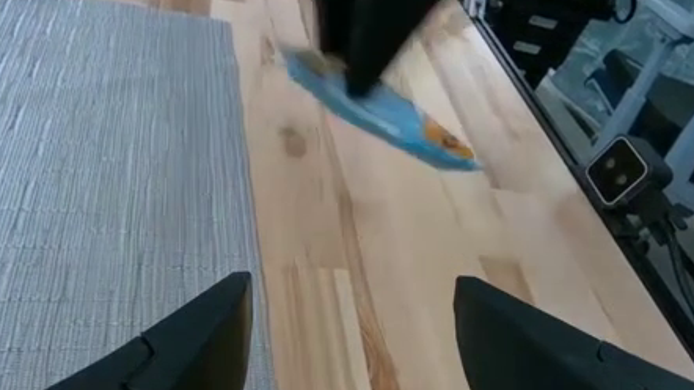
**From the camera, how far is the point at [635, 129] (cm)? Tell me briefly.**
The camera is 144.7 cm from the point at [635, 129].

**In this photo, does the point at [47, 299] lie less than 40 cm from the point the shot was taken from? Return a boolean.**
true

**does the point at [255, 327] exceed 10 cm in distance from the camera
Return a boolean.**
true

